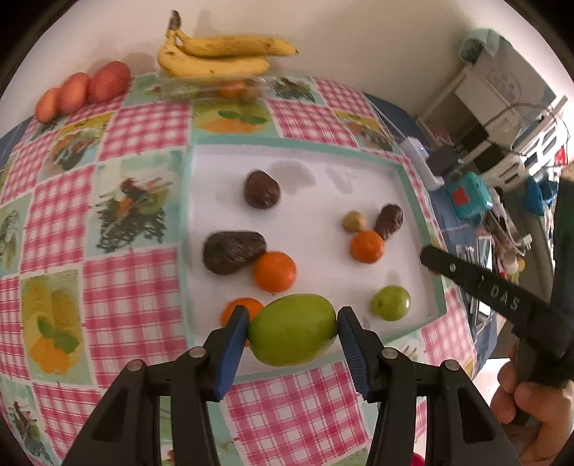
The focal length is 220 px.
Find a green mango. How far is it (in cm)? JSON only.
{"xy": [292, 333], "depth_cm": 10.1}
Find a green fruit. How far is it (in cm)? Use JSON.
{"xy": [390, 303], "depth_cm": 19.9}
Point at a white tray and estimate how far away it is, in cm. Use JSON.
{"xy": [323, 169], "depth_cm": 26.5}
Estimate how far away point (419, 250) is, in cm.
27.3
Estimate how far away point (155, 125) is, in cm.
21.2
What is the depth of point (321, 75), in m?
0.375
